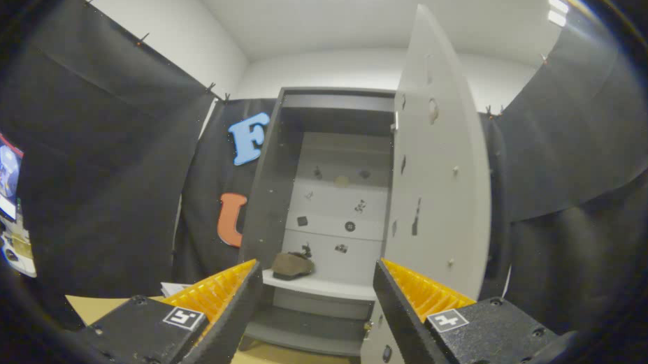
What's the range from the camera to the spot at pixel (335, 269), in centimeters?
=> ~73.3 centimeters.
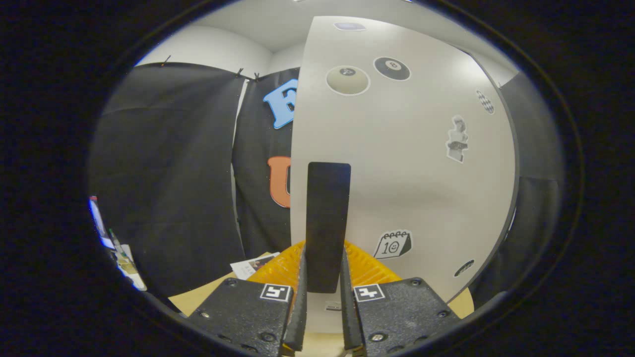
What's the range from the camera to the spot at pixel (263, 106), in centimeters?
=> ~92.1 centimeters.
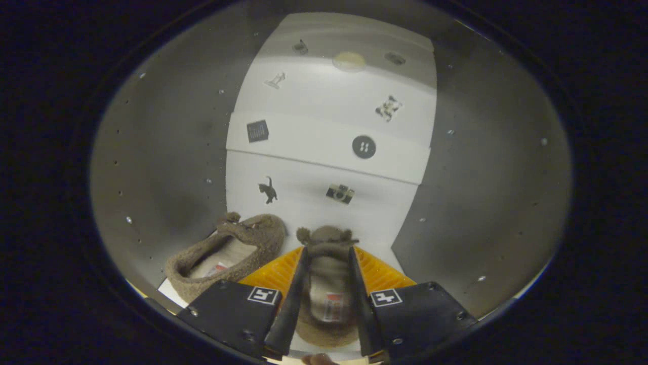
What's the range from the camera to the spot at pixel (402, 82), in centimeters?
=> ~21.0 centimeters.
